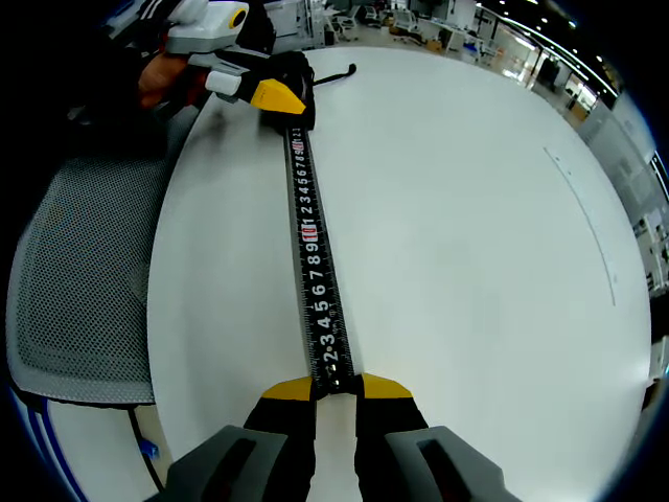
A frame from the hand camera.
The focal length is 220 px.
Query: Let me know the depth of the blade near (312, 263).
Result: About 0.132 meters
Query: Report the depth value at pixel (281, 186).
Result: About 0.178 meters
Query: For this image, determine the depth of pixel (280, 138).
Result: About 0.202 meters
